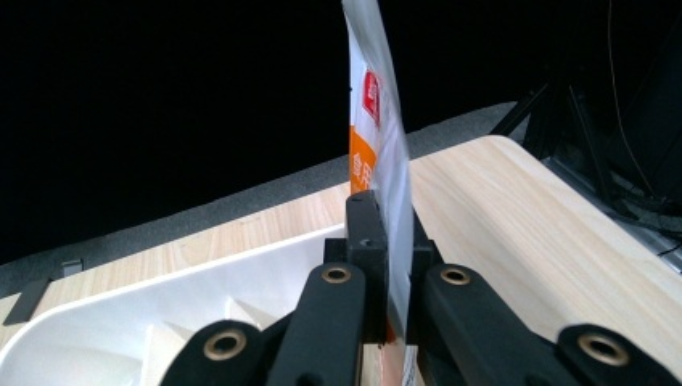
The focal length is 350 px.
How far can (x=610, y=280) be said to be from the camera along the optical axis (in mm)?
262

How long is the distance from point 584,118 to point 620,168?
192mm

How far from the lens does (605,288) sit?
258mm

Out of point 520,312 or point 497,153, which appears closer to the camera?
point 520,312

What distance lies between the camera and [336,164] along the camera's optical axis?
3.764 ft

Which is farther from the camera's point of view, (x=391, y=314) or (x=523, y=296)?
(x=523, y=296)

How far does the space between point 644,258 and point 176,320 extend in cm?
35.1

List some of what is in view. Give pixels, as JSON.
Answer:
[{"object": "pouch", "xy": [378, 135]}]

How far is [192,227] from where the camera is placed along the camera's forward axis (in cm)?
105.2

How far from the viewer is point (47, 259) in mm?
1047

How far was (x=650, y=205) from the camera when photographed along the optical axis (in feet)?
3.361

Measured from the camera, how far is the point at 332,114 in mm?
991

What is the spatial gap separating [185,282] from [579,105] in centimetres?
121.5

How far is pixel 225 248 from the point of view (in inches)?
13.37

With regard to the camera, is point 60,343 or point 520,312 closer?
point 60,343

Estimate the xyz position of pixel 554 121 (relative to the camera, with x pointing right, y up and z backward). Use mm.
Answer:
(694, 232, -1128)

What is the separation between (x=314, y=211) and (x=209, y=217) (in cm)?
80.6

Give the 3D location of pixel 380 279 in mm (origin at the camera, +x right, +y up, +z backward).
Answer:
(9, -19, -79)
